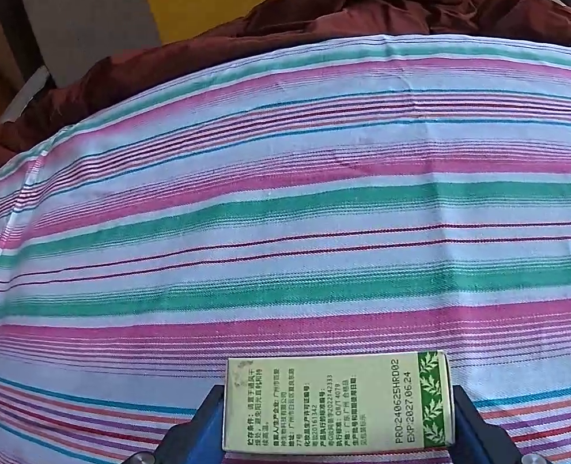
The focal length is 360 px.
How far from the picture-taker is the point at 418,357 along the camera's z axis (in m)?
0.096

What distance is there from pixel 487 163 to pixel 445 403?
12.7 centimetres

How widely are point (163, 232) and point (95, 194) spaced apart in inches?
3.45

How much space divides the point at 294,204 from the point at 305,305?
54mm

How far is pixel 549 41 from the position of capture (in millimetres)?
288

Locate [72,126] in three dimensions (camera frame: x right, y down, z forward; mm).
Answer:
(-242, -128, 337)

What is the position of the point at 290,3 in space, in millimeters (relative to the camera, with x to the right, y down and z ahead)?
(-5, -273, 357)

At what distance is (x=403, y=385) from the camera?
0.303 feet

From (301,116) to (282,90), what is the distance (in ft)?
0.112

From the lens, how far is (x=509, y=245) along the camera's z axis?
0.134 metres

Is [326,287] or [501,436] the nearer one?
[501,436]

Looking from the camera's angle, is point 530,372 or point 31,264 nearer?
point 530,372

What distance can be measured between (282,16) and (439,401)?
0.419 meters

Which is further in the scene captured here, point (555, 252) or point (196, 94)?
point (196, 94)

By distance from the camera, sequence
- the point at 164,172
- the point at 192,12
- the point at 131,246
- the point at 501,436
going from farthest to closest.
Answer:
the point at 192,12, the point at 164,172, the point at 131,246, the point at 501,436

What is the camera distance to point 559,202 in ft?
0.449

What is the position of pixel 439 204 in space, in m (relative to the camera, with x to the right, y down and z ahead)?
(0.071, -0.015, 0.154)

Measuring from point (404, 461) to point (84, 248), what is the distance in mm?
215

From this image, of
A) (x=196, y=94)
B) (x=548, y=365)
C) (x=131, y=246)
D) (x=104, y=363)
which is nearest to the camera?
(x=548, y=365)

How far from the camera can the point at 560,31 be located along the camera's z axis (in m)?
0.277

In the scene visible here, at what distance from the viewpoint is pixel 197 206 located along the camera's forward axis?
19.2 centimetres

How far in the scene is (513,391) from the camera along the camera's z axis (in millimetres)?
102

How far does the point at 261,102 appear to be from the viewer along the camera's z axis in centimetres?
22.8
